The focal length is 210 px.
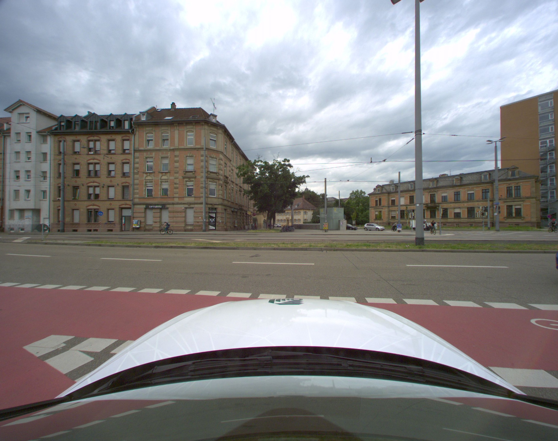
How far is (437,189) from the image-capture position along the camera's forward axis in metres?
56.5

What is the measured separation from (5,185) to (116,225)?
60.1 ft

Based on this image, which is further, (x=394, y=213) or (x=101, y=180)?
(x=394, y=213)

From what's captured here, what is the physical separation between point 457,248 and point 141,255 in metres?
14.7

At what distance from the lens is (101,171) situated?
30040 mm

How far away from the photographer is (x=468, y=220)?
170ft

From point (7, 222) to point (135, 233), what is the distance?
21.4m

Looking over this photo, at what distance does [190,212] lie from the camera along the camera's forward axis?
96.3 ft

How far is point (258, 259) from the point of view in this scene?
8094 mm

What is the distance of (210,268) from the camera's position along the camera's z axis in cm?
668

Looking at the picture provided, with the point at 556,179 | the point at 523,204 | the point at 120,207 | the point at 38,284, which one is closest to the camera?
the point at 38,284

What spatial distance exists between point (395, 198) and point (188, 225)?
60565 millimetres

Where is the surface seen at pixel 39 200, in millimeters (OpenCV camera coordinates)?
(-35465, -2695, 30484)

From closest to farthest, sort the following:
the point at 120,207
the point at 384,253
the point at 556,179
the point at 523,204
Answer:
the point at 384,253 < the point at 120,207 < the point at 523,204 < the point at 556,179

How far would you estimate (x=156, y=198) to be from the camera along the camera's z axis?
29.5m

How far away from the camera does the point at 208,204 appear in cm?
2931

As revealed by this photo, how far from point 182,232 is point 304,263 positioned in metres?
24.1

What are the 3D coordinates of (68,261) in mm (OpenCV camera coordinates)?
(-8606, 1676, 8394)

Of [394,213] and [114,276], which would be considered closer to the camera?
[114,276]

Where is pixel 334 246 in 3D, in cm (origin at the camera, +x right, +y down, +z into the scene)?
(258, 132, 1037)

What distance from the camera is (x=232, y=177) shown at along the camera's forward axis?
3748cm

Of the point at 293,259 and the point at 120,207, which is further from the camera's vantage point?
the point at 120,207

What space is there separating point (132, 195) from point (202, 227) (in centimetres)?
1107
